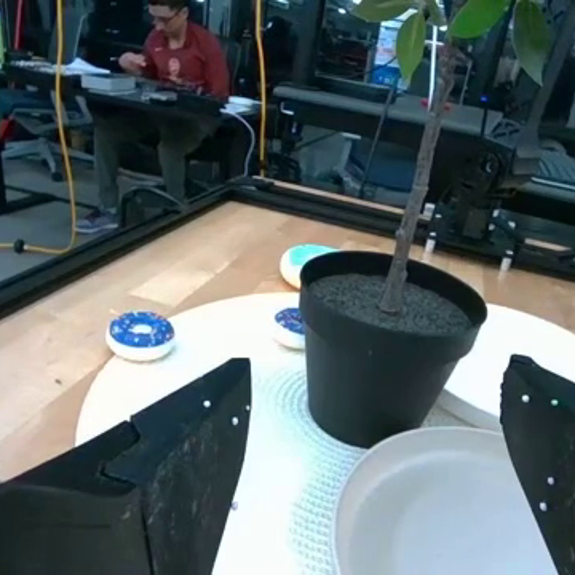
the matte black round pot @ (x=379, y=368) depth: 30 cm
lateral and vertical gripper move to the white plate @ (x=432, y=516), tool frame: right by 5 cm; down by 16 cm
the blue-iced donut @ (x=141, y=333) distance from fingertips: 32 cm
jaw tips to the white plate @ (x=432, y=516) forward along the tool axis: 14 cm
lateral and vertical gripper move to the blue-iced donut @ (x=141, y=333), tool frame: left by 15 cm; down by 10 cm
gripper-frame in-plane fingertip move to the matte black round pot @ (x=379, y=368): right by 2 cm; down by 9 cm
